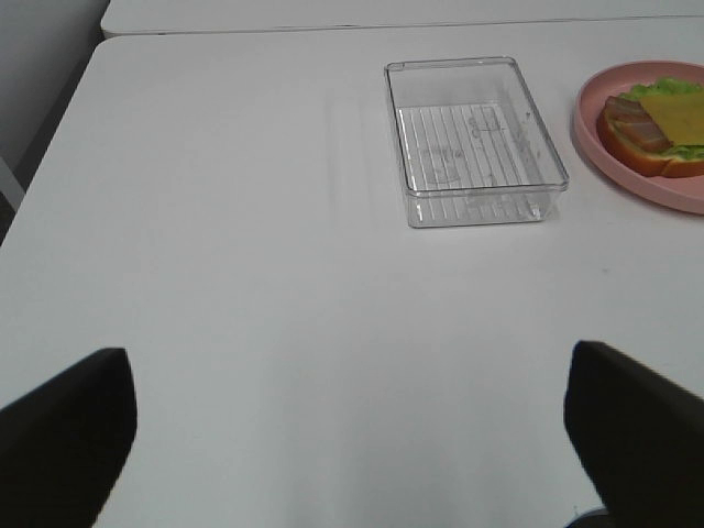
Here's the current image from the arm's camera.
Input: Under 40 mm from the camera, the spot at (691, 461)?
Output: Nope
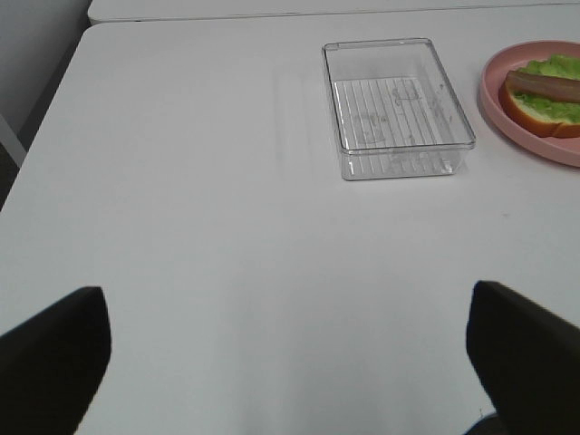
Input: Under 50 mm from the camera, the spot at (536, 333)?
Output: Nope
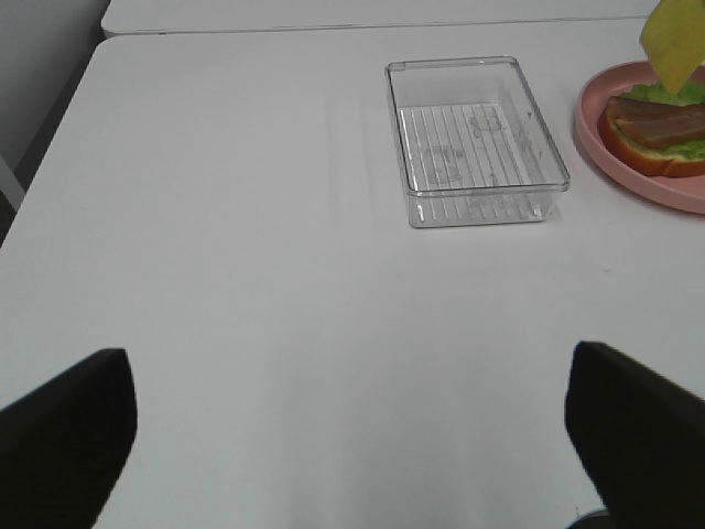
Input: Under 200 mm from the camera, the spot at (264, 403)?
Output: Nope
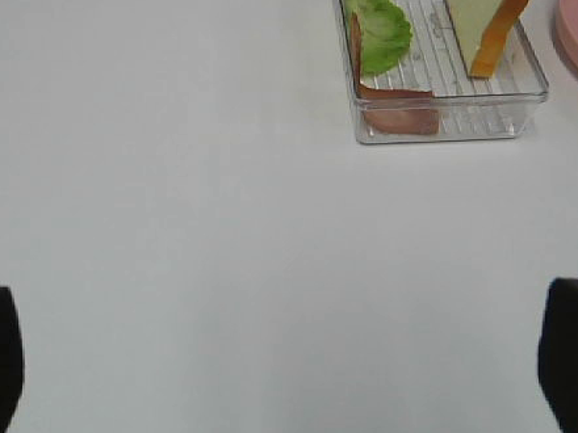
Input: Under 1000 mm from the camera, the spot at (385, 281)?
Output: Yep
